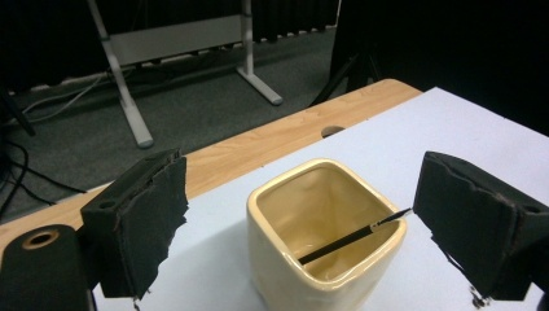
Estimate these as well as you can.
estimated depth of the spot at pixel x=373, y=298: 25 cm
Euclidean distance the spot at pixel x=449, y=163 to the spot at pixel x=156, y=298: 25 cm
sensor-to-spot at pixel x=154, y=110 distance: 156 cm
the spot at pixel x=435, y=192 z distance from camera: 9 cm
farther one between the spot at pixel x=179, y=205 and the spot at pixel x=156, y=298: The spot at pixel x=156, y=298
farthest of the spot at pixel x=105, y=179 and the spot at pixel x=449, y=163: The spot at pixel x=105, y=179
